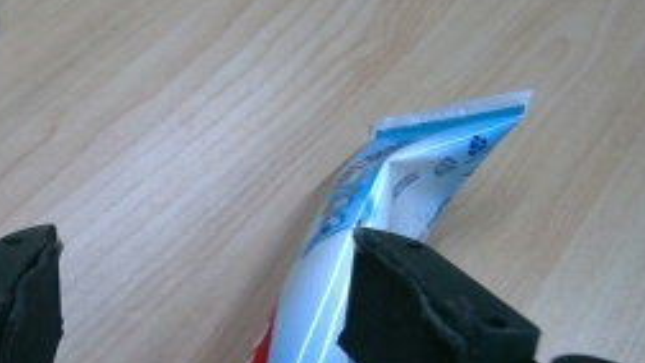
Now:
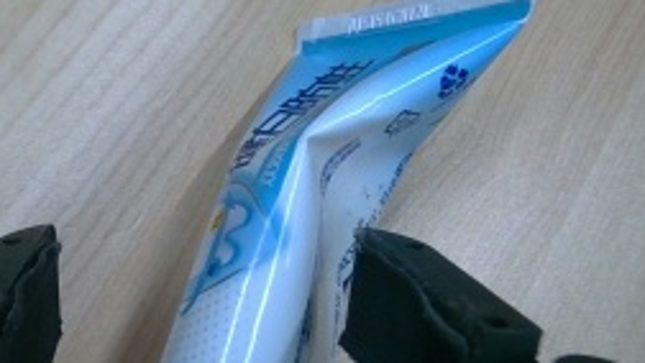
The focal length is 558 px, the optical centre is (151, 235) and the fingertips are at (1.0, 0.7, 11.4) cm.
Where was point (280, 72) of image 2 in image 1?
[361, 146]
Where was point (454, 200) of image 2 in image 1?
[477, 244]
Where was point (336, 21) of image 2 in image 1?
[401, 118]
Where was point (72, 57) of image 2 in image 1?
[220, 120]
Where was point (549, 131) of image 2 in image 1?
[544, 208]
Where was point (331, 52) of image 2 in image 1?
[393, 137]
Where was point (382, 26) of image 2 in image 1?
[432, 121]
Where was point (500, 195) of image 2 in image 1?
[509, 245]
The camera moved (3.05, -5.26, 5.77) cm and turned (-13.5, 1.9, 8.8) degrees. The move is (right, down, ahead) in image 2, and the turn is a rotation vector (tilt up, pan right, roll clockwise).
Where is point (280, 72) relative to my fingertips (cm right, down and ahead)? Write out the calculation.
Match in image 1: (361, 146)
Lens distortion: small
Corrected for the turn = (361, 146) rotated by (13.5, -1.9, -8.8) degrees = (328, -27)
Shift in y = -27 − 72 = -99 px
Pixels from centre = -27 − 235 = -262 px
Depth = (focal length × move down − pixels from centre × move ahead) ÷ shift = (558 × (-5.26) − (-262) × 5.77) ÷ (-99) = (-2935.08 − (-1511.74)) ÷ (-99) = -1423.34 ÷ (-99) = 14.4 cm
Right of the camera = (x − centre x) × depth ÷ focal length = (280 − 151) × 14.4 ÷ 558 = 3.3 cm
Down from the camera = (y − centre y) × depth ÷ focal length = (72 − 235) × 14.4 ÷ 558 = -4.2 cm
From the fingertips = (right, down, depth) − fingertips = (3.3, -4.2, 14.4) − (1.0, 0.7, 11.4) = (2.3, -4.9, 3.0) cm
Is that point where the fingertips would close? no
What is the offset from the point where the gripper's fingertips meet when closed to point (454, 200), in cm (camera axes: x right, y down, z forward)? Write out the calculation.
Match in image 1: (477, 244)
Lens distortion: small
Corrected for the turn = (477, 244) rotated by (13.5, -1.9, -8.8) degrees = (451, 62)
Shift in y = 62 − 200 = -138 px
Pixels from centre = 62 − 235 = -173 px
Depth = (focal length × move down − pixels from centre × move ahead) ÷ shift = (558 × (-5.26) − (-173) × 5.77) ÷ (-138) = (-2935.08 − (-998.21)) ÷ (-138) = -1936.87 ÷ (-138) = 14.0 cm
Right of the camera = (x − centre x) × depth ÷ focal length = (454 − 151) × 14.0 ÷ 558 = 7.6 cm
Down from the camera = (y − centre y) × depth ÷ focal length = (200 − 235) × 14.0 ÷ 558 = -0.9 cm
From the fingertips = (right, down, depth) − fingertips = (7.6, -0.9, 14.0) − (1.0, 0.7, 11.4) = (6.6, -1.6, 2.6) cm
Is that point where the fingertips would close? no
